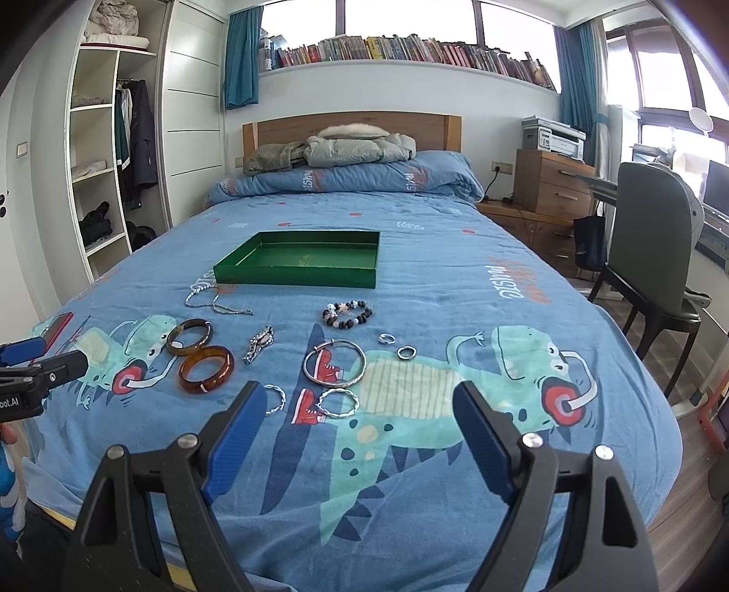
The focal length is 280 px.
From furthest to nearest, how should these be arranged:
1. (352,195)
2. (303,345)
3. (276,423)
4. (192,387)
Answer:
(352,195)
(303,345)
(192,387)
(276,423)

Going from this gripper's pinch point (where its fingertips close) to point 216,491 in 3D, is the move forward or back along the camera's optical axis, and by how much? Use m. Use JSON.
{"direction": "back", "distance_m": 0.070}

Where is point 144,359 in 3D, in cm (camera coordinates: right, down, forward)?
(-31.6, 7.8, 31.3)

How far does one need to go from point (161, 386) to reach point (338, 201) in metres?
1.050

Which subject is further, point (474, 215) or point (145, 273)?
point (474, 215)

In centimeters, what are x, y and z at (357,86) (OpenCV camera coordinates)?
(-2.1, -154.1, 151.8)

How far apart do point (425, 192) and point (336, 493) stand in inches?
58.01

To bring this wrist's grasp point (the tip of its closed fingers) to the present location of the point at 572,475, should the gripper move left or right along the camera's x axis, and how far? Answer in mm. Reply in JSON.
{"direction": "right", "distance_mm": 60}

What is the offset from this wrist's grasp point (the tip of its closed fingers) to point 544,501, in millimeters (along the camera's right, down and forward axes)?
(43, 10, -85)

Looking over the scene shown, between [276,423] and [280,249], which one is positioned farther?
[280,249]

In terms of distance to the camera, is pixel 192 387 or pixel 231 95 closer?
pixel 192 387

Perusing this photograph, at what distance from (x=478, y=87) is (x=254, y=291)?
2.082 meters

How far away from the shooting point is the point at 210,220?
1006 mm

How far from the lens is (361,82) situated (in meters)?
1.501

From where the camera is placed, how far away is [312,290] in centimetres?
45.2

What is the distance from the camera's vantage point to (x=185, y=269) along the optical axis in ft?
1.840

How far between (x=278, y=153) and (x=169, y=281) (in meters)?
1.199

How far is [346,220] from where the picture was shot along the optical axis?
0.860 metres

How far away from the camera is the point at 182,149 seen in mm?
1339

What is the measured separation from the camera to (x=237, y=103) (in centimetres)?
151.0

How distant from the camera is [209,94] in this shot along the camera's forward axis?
1.405m

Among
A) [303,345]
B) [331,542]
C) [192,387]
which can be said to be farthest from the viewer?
[303,345]

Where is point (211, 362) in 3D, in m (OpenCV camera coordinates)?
(-0.190, 0.072, 0.315)

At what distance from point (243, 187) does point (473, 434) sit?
5.494 ft

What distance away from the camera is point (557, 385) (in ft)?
0.843

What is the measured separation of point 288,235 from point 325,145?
0.998 meters

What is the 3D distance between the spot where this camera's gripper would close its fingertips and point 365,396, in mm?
156
